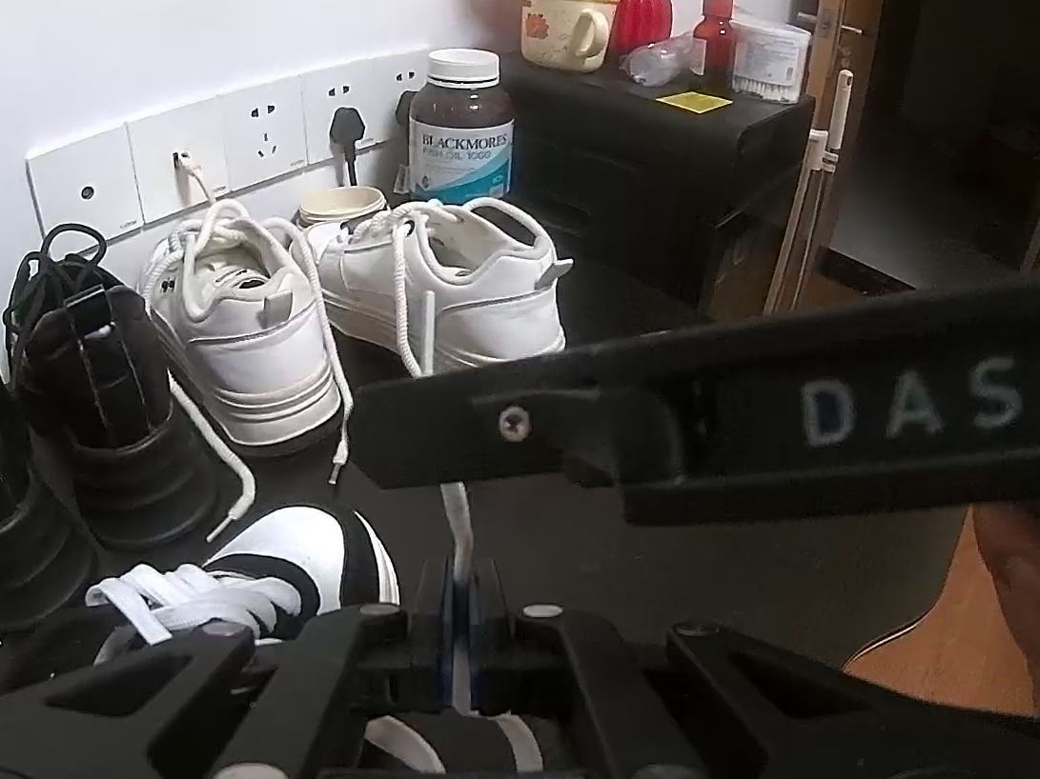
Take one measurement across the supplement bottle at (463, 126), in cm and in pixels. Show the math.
Actual size ≈ 9.9 cm
Edge pixels: (409, 125), (513, 128)
Size in pixels = √((513 - 409)² + (128 - 125)²) = 104 px
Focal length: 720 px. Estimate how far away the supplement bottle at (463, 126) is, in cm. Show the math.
Distance from the camera = focal length · actual size / size in pixels = 720 · 9.9 / 104 = 68.5 cm
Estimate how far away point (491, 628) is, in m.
0.107
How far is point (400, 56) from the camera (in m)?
0.670
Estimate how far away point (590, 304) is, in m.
0.590
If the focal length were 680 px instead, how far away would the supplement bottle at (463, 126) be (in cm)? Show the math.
Distance from the camera = focal length · actual size / size in pixels = 680 · 9.9 / 104 = 64.7 cm
